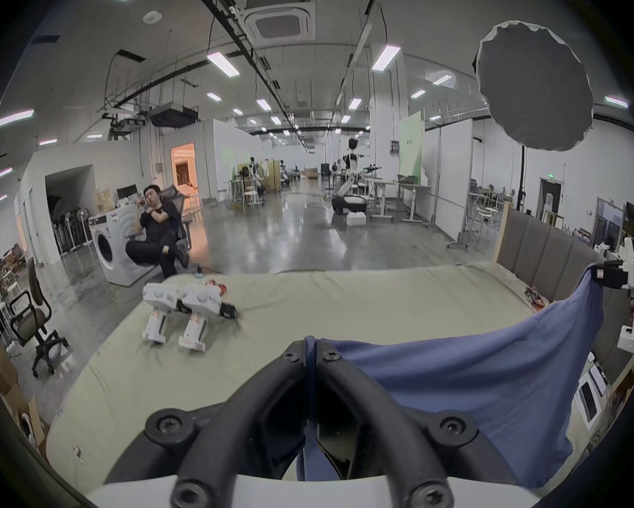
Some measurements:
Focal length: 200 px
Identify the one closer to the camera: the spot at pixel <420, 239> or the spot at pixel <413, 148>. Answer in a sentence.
From the camera's viewpoint, the closer of the spot at pixel <420, 239> and the spot at pixel <413, 148> is the spot at pixel <420, 239>.
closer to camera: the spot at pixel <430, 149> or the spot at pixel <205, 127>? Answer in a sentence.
Between the spot at pixel <205, 127> and the spot at pixel <430, 149>, the nearer to the camera turns out to be the spot at pixel <430, 149>.
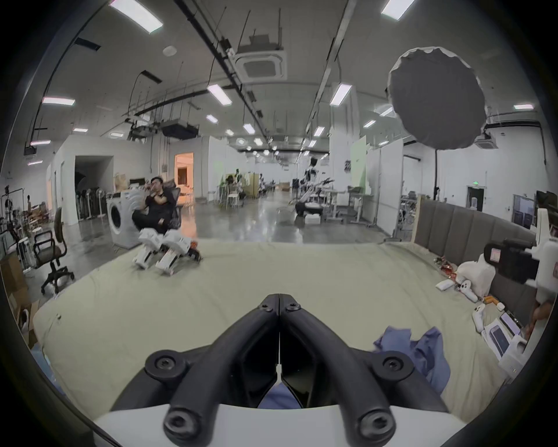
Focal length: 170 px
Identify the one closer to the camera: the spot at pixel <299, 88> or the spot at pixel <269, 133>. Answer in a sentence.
From the camera's viewpoint, the closer of the spot at pixel <299, 88> and the spot at pixel <269, 133> is the spot at pixel <299, 88>.
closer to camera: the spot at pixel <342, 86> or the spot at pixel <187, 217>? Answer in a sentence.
Between the spot at pixel <187, 217> and the spot at pixel <342, 86>, the nearer to the camera turns out to be the spot at pixel <342, 86>.
